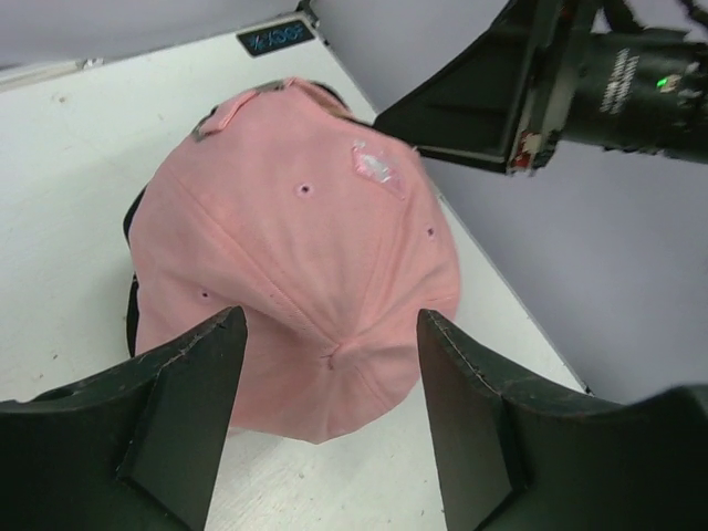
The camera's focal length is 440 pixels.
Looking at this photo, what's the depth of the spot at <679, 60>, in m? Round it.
0.20 meters
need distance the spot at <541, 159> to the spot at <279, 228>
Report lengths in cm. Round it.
15 centimeters
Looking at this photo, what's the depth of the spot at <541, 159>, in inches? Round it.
9 inches
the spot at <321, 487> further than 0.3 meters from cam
Yes
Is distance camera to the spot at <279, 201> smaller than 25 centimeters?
Yes
